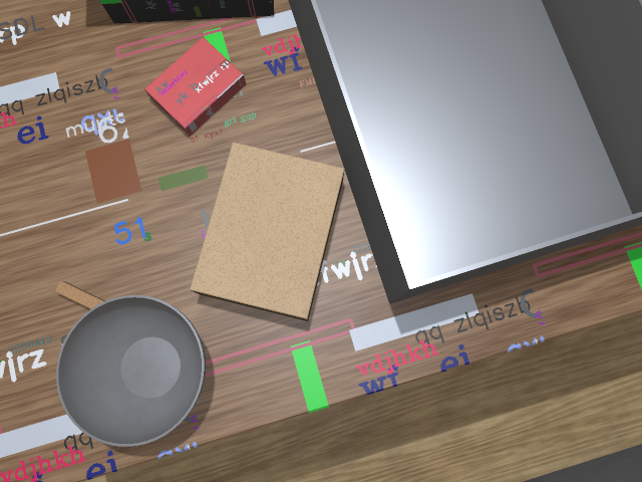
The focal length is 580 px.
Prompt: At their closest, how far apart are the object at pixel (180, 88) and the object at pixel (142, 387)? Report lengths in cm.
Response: 18.8 centimetres

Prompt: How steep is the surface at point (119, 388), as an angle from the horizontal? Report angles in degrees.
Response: 40 degrees

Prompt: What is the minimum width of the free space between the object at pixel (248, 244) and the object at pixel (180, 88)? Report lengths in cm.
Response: 5.6 centimetres

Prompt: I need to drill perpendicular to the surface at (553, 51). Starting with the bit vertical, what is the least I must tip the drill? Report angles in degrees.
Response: 0 degrees

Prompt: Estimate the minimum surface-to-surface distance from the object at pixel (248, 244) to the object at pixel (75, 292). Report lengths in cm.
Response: 9.2 centimetres

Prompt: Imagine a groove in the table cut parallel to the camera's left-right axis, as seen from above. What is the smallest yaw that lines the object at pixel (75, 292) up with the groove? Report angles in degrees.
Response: 25 degrees

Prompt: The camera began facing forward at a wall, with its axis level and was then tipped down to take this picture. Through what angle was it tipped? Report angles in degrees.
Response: 79 degrees

